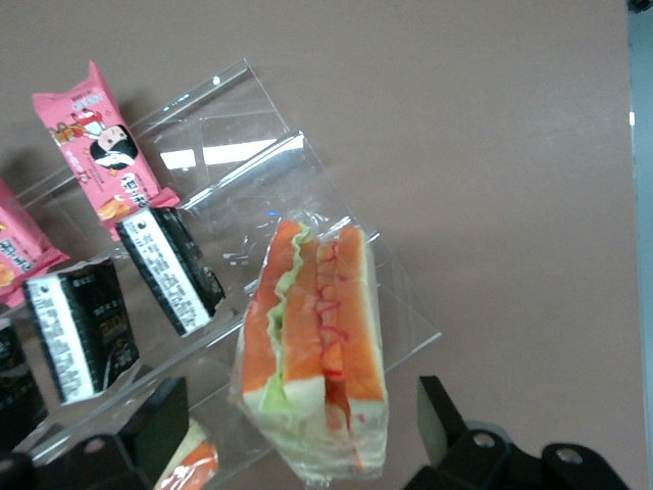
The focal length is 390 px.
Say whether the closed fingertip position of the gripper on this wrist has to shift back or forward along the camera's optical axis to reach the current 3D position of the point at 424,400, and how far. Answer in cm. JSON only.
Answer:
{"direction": "back", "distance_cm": 2.7}

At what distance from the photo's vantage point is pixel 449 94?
37.6cm

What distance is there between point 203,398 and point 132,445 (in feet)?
0.94

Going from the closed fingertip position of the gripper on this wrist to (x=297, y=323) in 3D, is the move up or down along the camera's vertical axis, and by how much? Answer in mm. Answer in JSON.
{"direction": "up", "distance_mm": 25}

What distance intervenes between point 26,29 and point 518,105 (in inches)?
17.67

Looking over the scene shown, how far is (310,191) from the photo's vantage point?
36.8cm

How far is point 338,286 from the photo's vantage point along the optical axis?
162 mm

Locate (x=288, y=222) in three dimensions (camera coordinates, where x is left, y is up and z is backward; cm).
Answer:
(2.4, 1.3, -21.8)

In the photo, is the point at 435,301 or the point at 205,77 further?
the point at 435,301

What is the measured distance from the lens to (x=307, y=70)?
359 millimetres

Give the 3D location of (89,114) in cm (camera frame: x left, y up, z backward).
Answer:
(17.5, 9.5, -28.2)

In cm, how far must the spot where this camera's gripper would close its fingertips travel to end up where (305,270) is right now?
4.8

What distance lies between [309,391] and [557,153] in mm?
382

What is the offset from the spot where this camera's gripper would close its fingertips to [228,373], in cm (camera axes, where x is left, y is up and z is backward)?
(8.7, -6.7, -21.3)

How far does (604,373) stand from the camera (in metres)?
0.42

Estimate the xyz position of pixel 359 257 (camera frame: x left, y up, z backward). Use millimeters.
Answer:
(-13, -6, -185)

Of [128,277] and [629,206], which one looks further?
[629,206]

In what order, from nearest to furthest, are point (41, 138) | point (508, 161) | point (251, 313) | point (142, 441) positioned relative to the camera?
point (142, 441) < point (251, 313) < point (41, 138) < point (508, 161)

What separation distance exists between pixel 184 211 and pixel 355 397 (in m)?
0.28

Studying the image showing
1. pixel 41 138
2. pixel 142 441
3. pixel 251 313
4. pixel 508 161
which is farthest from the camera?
pixel 508 161

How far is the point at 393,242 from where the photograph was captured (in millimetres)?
381

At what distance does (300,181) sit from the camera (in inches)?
14.42

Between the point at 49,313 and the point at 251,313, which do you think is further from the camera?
the point at 49,313

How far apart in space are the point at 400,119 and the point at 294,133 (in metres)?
0.10

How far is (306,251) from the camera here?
192 millimetres

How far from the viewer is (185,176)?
1.159 feet

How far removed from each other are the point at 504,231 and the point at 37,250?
405mm
